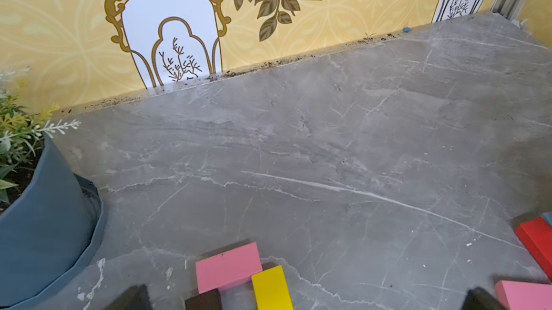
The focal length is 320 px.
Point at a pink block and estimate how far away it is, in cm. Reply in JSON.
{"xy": [227, 266], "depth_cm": 30.4}
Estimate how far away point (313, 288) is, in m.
0.306
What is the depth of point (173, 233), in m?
0.338
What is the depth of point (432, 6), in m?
0.630
